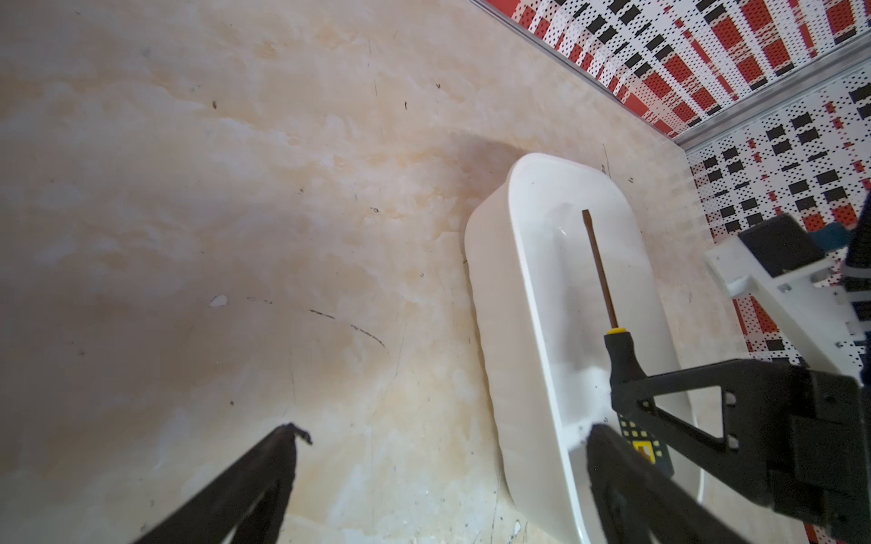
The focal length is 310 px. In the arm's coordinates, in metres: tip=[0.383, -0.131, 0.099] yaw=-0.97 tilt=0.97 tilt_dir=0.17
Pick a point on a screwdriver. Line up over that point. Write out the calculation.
Screwdriver: at (627, 371)
Where the gripper would land: (351, 427)
Gap right in the image: about 0.166 m
Gap up in the image: about 0.028 m
Image right, in the arm's axes = (cos(yaw), sin(yaw)) = (cos(-0.97), sin(-0.97)) = (0.565, -0.825)
Image up, in the arm's axes = (-sin(yaw), cos(yaw)) = (0.825, 0.565)
Move = gap right * image right + gap up * image up = 0.166 * (0.565, -0.825) + 0.028 * (0.825, 0.565) = (0.117, -0.121) m
Goal = tip + move = (0.383, -0.131) + (0.117, -0.121) = (0.500, -0.252) m
Distance to move = sqrt(0.117^2 + (-0.121)^2) = 0.168 m
Lined up before the move (within 0.02 m)? 0.168 >= 0.02, so no
